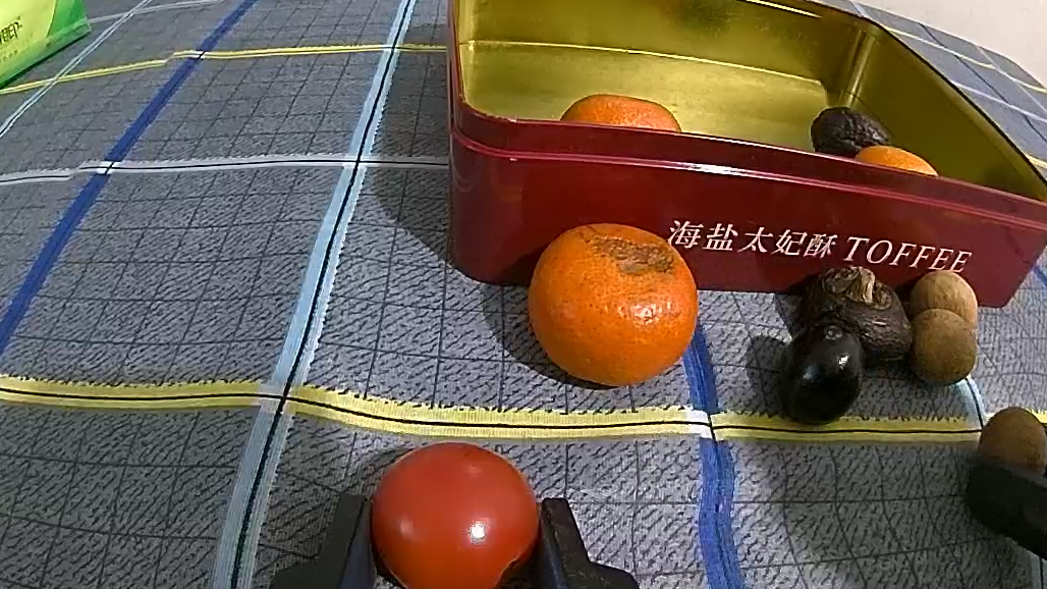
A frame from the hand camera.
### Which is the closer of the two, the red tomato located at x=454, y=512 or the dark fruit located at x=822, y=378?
Comparing the red tomato located at x=454, y=512 with the dark fruit located at x=822, y=378, the nearer to the camera is the red tomato.

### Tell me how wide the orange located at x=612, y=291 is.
The orange located at x=612, y=291 has a width of 4.0 cm.

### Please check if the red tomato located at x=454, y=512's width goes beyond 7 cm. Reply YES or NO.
NO

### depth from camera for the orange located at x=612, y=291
In camera coordinates, the orange located at x=612, y=291 has a depth of 13.6 cm.

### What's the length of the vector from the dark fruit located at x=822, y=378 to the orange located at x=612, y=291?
The dark fruit located at x=822, y=378 and the orange located at x=612, y=291 sit about 6.0 cm from each other.

